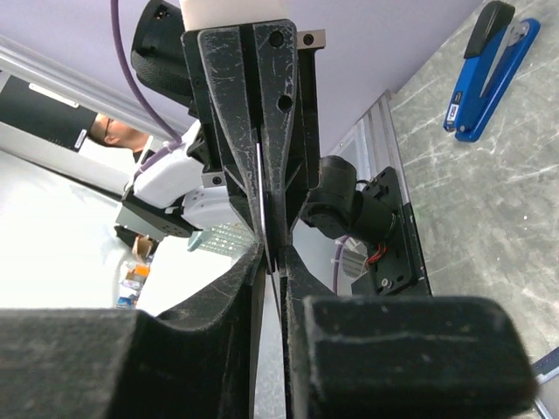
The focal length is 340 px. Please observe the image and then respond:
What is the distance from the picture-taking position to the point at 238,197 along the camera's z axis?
21.6 centimetres

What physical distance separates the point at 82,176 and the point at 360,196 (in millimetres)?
3405

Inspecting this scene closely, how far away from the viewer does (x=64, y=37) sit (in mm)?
625

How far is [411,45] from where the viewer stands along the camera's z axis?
1.854 ft

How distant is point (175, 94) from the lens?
0.926 ft

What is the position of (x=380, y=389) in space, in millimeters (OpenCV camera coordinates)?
(9, 17, 32)

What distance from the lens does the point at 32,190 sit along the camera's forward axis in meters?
2.899

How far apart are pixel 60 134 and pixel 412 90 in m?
0.833

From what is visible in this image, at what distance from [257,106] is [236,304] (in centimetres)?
11.7

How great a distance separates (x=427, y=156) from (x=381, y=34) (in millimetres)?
234

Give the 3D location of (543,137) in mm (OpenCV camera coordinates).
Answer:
(248, -67, 327)

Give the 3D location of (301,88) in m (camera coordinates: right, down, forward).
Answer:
(0.010, -0.072, 0.208)

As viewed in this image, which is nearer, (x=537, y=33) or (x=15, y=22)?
(x=537, y=33)

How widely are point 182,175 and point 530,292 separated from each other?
362 millimetres

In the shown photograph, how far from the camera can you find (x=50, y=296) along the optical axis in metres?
2.462

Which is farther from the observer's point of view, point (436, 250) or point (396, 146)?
point (396, 146)

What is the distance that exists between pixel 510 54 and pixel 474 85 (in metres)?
0.060

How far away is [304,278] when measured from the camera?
0.108 m

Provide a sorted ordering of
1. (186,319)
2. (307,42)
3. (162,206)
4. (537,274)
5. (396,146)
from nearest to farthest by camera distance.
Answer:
(186,319) < (307,42) < (537,274) < (162,206) < (396,146)

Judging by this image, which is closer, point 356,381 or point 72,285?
point 356,381

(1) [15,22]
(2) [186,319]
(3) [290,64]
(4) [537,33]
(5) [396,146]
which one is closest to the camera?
(2) [186,319]

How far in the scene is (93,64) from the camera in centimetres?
65.8

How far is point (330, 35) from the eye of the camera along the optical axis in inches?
22.36
